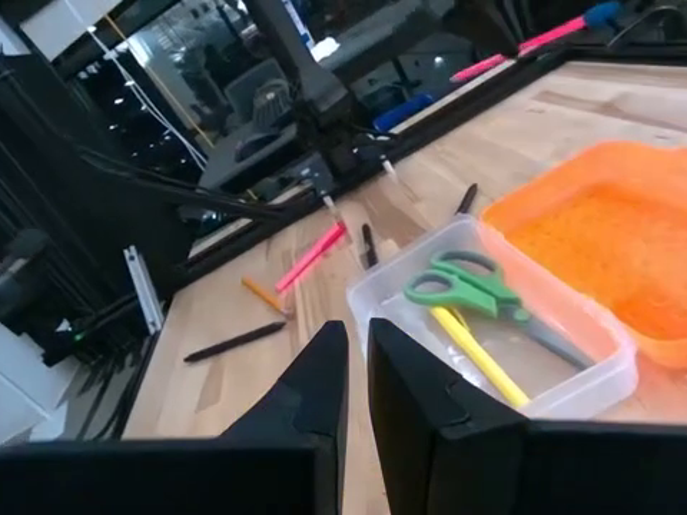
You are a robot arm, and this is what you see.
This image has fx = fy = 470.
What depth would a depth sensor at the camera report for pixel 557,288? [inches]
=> Approximately 11.8 inches.
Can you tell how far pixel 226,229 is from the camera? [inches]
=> I'd say 34.4 inches.
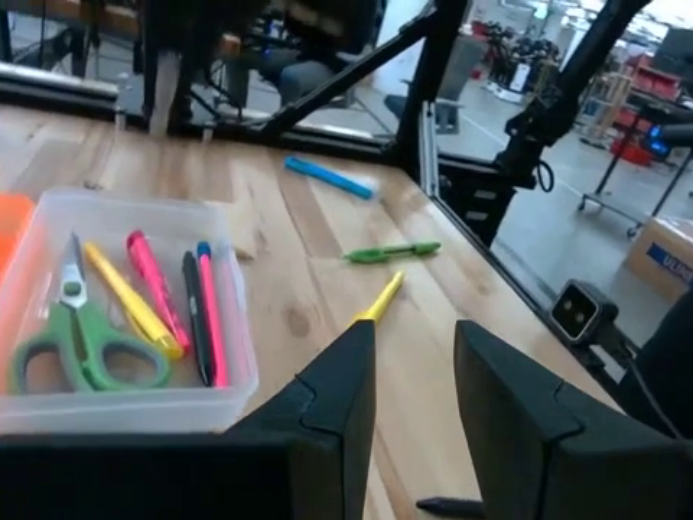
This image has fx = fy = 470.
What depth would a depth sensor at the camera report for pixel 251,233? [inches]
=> Approximately 18.5 inches.
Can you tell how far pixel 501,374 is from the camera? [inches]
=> I'd say 2.9 inches.
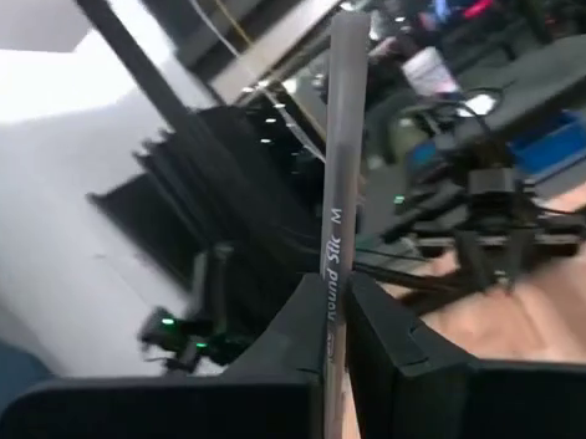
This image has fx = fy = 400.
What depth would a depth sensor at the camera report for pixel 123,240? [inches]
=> Approximately 128.7 inches.
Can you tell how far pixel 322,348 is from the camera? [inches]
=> I'd say 2.6 inches.
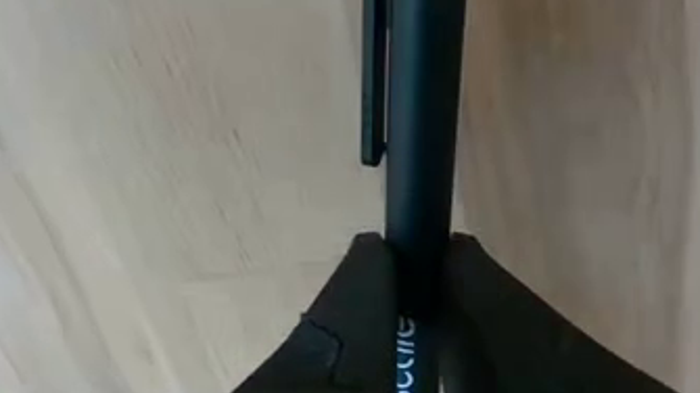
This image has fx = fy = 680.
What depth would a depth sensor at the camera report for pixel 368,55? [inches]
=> Approximately 3.7 inches.
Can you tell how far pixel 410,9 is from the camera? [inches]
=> I'd say 3.3 inches.
